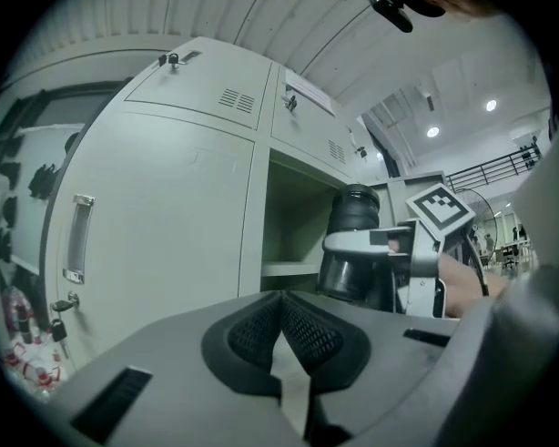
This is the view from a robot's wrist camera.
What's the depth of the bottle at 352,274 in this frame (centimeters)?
14.7cm
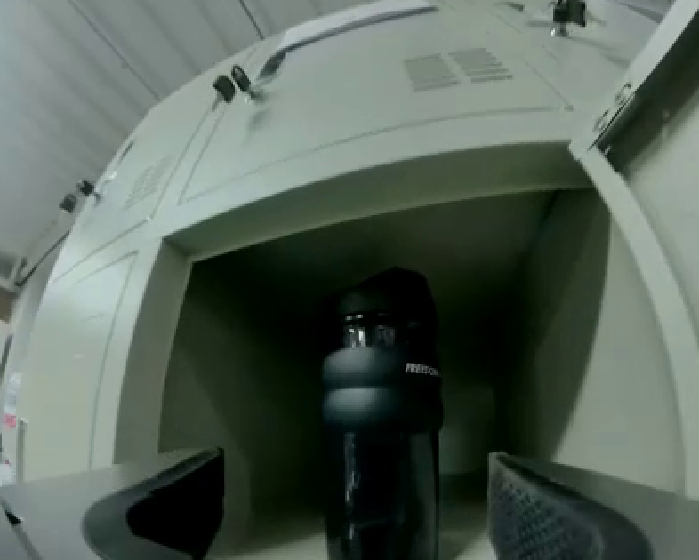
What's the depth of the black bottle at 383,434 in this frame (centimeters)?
14.0cm
